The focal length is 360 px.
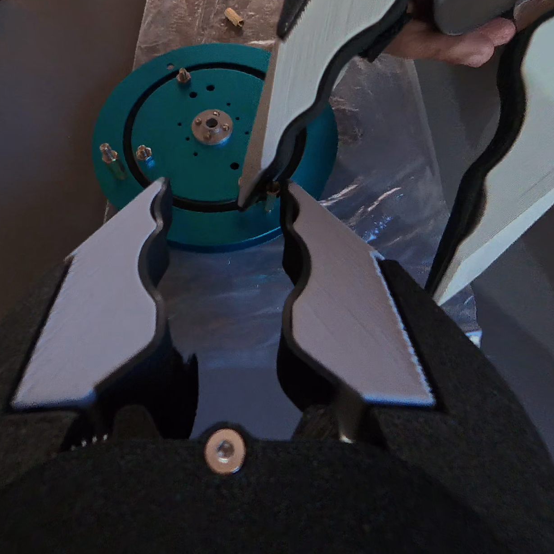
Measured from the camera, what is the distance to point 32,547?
0.045 meters

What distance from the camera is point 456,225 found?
0.127 metres

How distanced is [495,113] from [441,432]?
21.4 cm

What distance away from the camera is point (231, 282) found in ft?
0.569

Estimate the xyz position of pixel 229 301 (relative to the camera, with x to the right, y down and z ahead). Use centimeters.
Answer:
(-2.3, 0.9, 17.1)

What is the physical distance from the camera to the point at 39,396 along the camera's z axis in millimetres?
62

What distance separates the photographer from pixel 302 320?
8.0 cm

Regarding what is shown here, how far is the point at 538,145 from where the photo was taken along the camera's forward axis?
109 mm

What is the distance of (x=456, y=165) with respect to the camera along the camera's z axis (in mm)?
201

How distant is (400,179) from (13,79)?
9.52 inches

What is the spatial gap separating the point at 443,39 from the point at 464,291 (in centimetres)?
11.0

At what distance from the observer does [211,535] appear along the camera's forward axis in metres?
0.049

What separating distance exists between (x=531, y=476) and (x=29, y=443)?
2.95 inches

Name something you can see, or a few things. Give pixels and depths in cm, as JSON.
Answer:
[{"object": "teal disc", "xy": [172, 103], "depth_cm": 16.7}]

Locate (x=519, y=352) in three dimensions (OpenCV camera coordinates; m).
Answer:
(0.101, 0.029, 0.178)
